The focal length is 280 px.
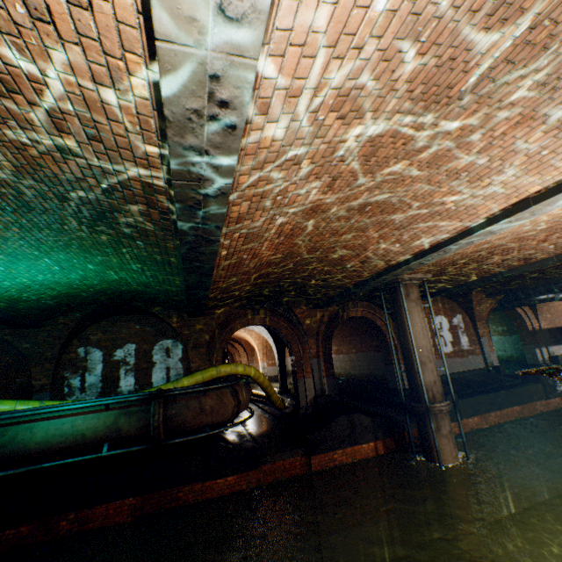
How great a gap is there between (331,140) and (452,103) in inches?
47.3

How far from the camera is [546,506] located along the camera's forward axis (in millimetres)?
11109

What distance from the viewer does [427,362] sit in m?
9.28

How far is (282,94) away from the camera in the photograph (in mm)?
2135

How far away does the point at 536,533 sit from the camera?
1017 centimetres

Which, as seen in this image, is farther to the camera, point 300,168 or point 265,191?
point 265,191

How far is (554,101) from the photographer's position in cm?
280

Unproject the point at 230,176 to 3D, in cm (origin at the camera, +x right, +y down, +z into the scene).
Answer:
(-48, -100, 268)

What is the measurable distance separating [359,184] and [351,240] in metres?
2.09

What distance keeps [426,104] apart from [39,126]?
347 cm

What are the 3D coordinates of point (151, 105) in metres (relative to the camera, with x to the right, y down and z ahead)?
(-0.95, -1.28, 2.05)

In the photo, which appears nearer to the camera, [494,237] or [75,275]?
[75,275]

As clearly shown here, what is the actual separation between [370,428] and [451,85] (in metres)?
10.4

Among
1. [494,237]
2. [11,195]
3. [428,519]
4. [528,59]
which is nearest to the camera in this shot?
[528,59]

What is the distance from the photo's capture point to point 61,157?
8.89 ft

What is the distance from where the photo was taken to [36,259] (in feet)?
16.9

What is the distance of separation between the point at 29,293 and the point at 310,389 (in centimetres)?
1002

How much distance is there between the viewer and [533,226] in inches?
253

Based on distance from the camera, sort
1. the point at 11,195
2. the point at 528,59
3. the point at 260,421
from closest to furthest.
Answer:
the point at 528,59 → the point at 11,195 → the point at 260,421

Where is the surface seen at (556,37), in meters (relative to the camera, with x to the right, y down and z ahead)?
(2.18, -1.93, 2.22)

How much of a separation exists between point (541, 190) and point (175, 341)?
11.3 meters

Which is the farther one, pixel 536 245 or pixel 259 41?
pixel 536 245

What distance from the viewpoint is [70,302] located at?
806cm
